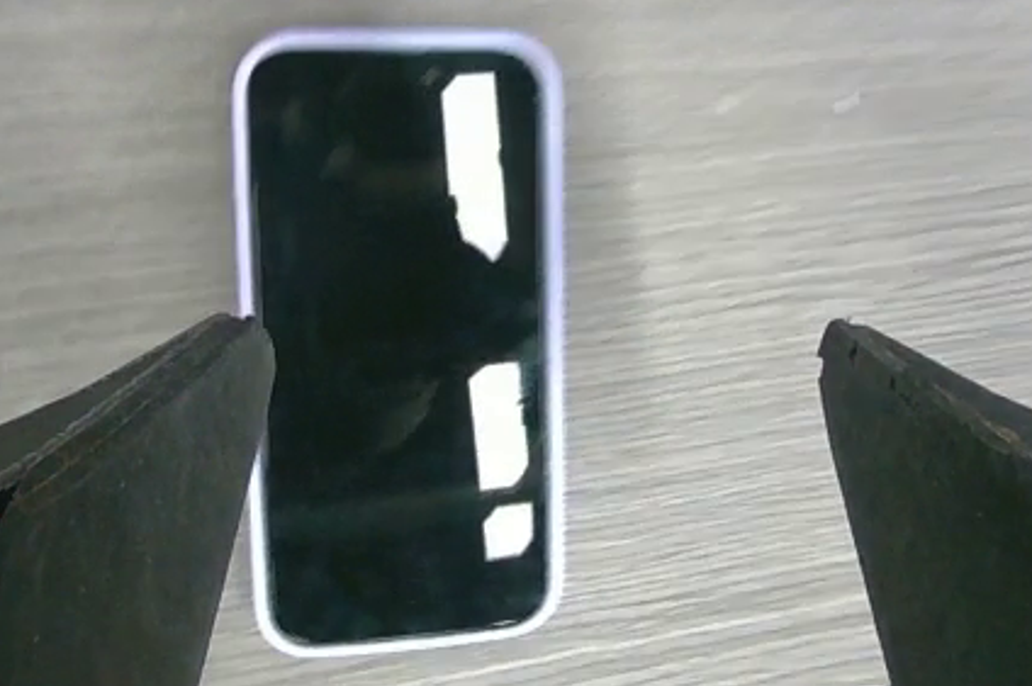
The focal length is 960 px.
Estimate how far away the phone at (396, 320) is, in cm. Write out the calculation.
Real size ~ 15.1 cm
Edge pixels: (396, 30), (396, 650)
Size in pixels = 650 - 30 = 620 px
Distance from the camera = focal length * real size / size in pixels = 960 * 15.1 / 620 = 23.4 cm
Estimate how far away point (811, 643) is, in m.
0.273
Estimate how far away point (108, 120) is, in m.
0.219
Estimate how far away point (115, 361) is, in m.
0.225
